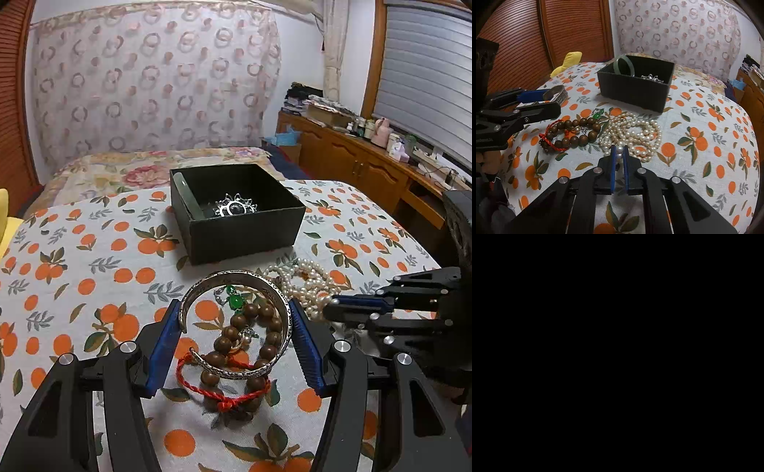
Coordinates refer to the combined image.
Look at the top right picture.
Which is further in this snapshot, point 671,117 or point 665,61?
point 665,61

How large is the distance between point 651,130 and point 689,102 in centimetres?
12.3

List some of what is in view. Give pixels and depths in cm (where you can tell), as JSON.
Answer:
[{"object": "black box", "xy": [632, 90], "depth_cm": 17.6}, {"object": "tablecloth", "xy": [701, 162], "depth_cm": 11.6}, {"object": "wooden bead bracelet", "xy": [573, 133]}, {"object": "pearl necklace", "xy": [634, 133]}]

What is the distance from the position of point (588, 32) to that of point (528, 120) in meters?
1.163

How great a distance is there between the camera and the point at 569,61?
0.509 meters

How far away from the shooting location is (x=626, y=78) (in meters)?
0.165

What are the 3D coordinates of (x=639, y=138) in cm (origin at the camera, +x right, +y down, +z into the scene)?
(2.7, 2.3, 14.7)

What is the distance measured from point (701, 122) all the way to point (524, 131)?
14.19 inches

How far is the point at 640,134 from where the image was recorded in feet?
0.493

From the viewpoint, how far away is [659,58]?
1.714m

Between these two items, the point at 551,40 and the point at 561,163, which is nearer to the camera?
the point at 561,163

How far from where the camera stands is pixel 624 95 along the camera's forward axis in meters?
0.194

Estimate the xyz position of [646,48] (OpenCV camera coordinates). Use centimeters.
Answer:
(51.2, -135.6, 169.2)

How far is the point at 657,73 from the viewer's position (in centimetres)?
24.0

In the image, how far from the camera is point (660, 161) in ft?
0.419

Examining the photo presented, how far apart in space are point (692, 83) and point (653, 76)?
12.1 centimetres

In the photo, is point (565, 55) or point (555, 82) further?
point (565, 55)

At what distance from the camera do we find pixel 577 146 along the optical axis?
152 millimetres
